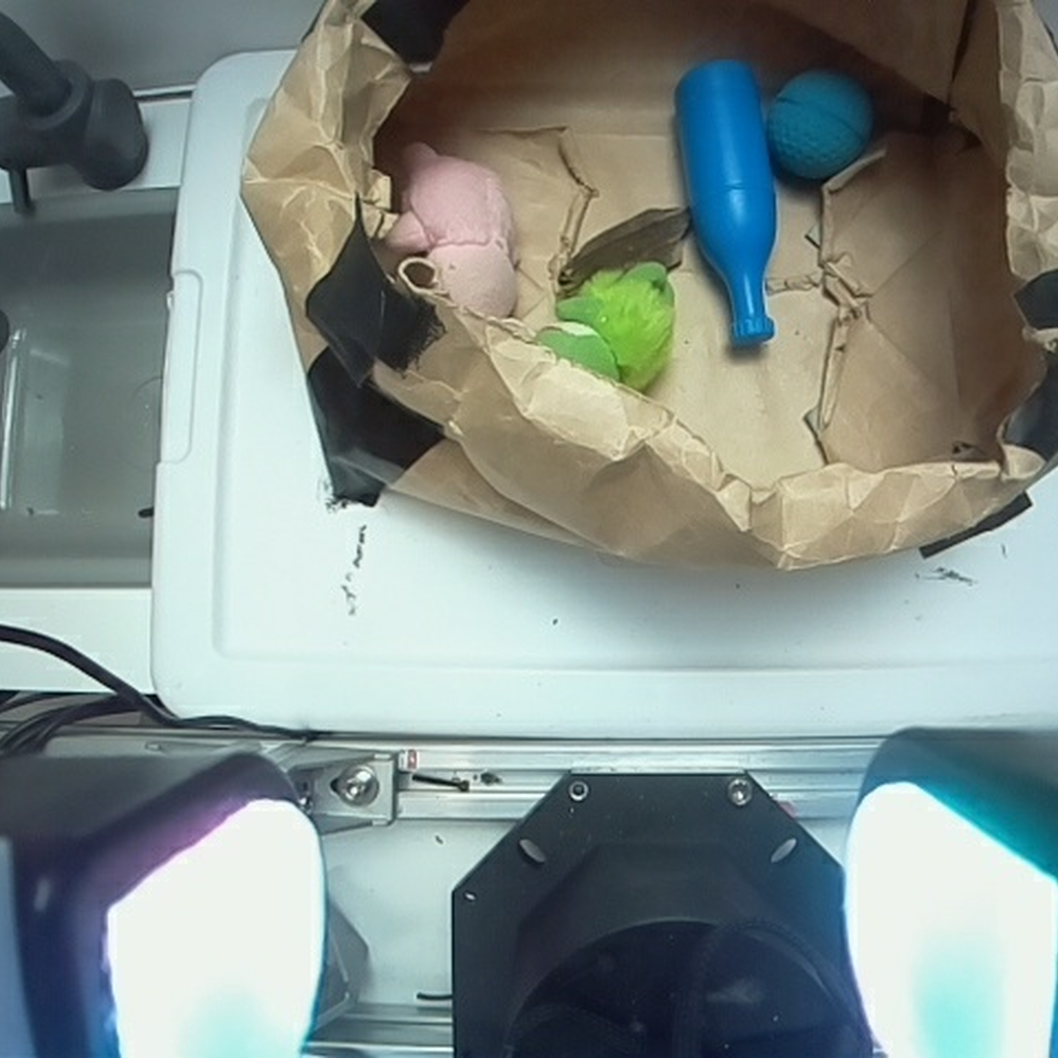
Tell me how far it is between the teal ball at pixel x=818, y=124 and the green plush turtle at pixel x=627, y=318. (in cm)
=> ~10.8 centimetres
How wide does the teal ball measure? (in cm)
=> ~4.0 centimetres
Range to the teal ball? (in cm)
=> ~26.7 centimetres
